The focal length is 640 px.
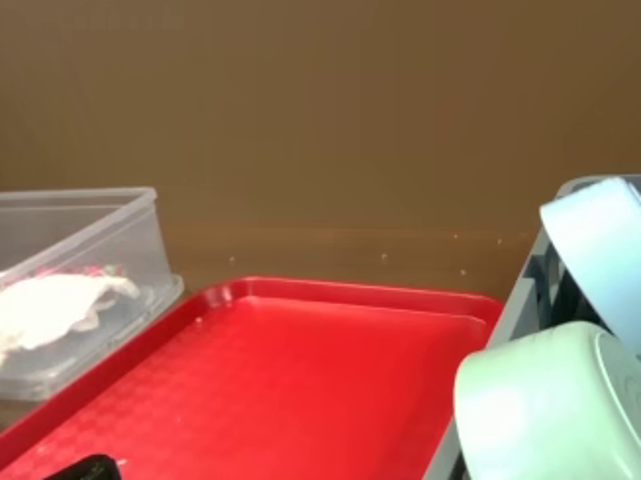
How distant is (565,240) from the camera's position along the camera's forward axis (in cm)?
31.1

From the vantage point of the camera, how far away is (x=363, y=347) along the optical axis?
48.1cm

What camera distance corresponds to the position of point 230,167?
0.764 meters

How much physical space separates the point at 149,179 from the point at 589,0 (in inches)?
21.61

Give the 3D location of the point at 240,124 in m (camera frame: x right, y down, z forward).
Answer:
(-0.085, -0.128, 0.733)

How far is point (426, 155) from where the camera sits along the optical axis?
0.644 meters

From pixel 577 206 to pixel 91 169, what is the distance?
693 mm

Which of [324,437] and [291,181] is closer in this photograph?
[324,437]

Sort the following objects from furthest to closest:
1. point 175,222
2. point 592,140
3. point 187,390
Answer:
point 175,222 → point 592,140 → point 187,390

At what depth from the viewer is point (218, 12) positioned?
0.687 metres

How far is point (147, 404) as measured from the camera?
18.67 inches

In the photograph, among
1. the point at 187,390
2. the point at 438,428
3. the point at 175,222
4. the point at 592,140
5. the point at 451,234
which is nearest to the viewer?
the point at 438,428

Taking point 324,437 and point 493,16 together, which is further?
point 493,16

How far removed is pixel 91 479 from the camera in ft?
0.300

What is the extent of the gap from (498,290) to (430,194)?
0.562ft

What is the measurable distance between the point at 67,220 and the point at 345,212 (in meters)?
0.274

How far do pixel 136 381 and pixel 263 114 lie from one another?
32.8cm

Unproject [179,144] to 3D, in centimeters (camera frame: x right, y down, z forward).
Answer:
(-16.0, -11.2, 78.5)

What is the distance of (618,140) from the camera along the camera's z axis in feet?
1.797

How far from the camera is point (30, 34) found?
81.7cm

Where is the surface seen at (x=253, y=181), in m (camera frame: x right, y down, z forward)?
(-0.072, -0.067, 0.757)

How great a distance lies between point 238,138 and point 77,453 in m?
0.399

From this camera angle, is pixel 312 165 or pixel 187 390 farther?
pixel 312 165
